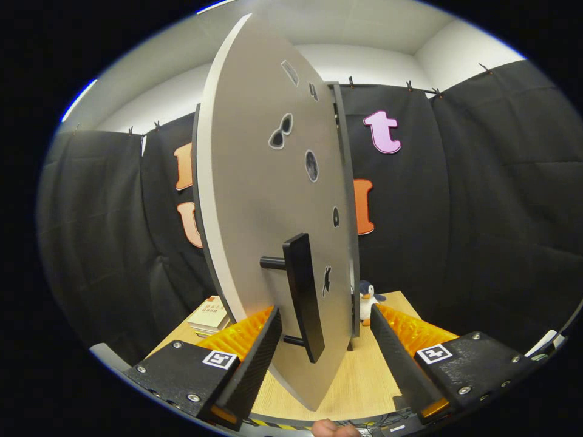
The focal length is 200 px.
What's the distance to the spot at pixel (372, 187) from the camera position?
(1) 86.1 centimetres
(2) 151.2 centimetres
1

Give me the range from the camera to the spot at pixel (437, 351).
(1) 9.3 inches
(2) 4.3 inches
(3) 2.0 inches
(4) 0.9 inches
3

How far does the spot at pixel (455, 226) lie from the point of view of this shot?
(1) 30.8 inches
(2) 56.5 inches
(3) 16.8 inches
1

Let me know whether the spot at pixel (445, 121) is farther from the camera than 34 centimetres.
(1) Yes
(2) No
1

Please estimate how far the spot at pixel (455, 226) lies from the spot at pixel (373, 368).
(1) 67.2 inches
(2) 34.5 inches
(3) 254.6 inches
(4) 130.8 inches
2

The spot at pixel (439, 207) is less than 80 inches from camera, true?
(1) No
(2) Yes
2

